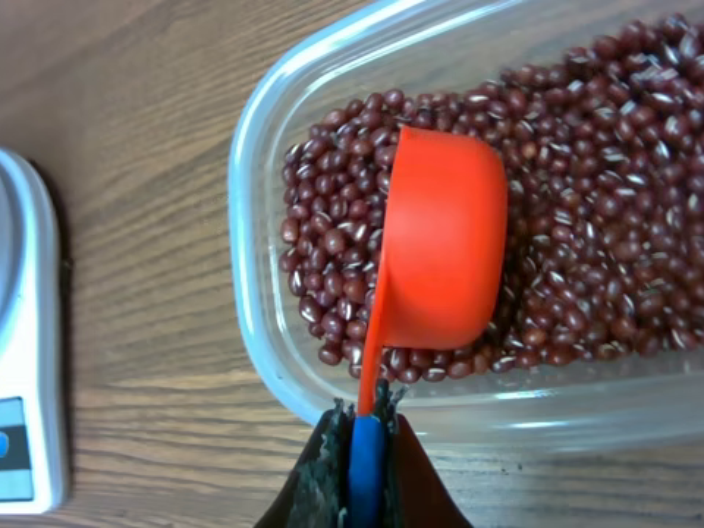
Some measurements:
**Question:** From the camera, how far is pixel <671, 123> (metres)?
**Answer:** approximately 0.127 metres

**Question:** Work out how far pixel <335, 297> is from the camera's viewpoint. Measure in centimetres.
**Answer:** approximately 15.9 centimetres

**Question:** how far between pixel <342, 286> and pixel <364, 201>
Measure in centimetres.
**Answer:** approximately 2.9 centimetres

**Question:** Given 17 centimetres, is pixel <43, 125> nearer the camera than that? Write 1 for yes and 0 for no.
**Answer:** 0

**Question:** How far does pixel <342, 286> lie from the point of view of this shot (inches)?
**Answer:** approximately 6.2 inches

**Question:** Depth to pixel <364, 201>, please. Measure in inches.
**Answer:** approximately 6.2 inches

